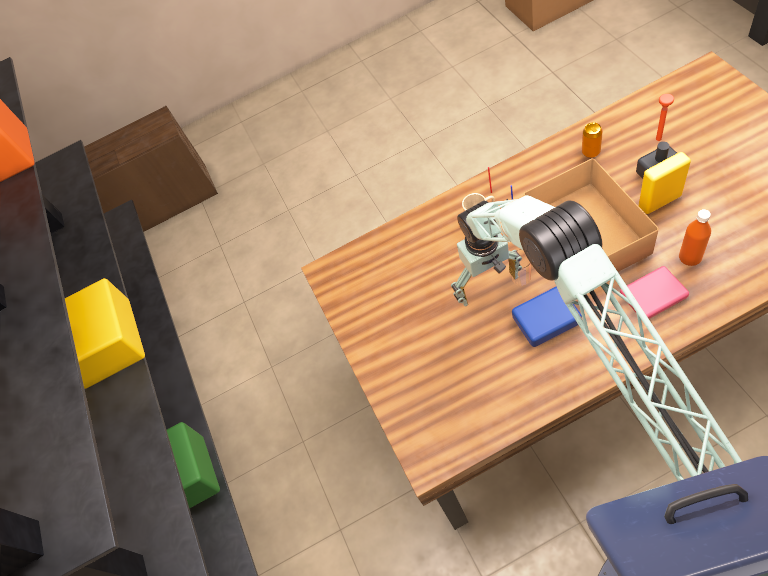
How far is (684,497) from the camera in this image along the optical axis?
72.5cm

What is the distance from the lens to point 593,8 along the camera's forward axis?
3730mm

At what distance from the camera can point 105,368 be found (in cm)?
204.1

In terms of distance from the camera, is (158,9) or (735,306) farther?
(158,9)

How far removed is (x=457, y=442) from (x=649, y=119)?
133.8cm

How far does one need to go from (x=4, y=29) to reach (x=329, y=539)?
2.80 metres

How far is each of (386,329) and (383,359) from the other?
10.5 centimetres

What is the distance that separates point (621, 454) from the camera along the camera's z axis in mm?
2453

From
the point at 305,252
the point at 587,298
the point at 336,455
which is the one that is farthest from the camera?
the point at 305,252

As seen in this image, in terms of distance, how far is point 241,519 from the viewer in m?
2.63

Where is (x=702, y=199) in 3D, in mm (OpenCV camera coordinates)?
(1018, -283, 2099)

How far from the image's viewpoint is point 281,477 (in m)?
2.69

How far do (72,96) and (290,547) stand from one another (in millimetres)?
2614

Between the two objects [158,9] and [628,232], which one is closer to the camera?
[628,232]

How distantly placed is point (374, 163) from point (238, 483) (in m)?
1.74

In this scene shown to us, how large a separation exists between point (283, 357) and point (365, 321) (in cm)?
96.0

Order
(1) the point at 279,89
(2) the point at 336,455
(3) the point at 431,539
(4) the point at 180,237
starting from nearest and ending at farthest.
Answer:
(3) the point at 431,539 < (2) the point at 336,455 < (4) the point at 180,237 < (1) the point at 279,89

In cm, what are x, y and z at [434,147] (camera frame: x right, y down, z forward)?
(26.5, -73.7, 344.4)

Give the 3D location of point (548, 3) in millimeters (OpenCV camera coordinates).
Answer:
(910, -1574, 3633)

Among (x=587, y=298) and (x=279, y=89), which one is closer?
(x=587, y=298)

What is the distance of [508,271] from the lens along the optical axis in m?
2.11

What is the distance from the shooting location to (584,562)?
229.4 centimetres

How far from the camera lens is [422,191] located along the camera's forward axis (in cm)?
330.8
